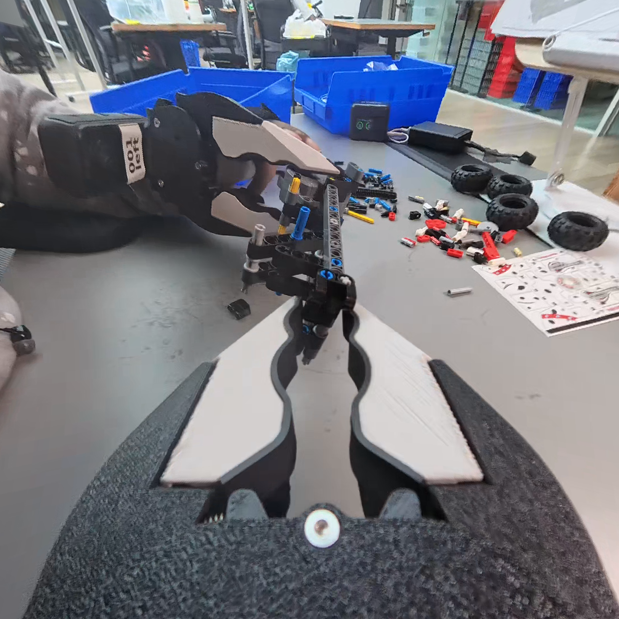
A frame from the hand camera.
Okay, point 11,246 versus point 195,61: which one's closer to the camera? Point 11,246.
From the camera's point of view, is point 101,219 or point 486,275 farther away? Point 101,219.
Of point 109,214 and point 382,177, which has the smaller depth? Point 109,214.
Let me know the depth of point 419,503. 2.3 inches.
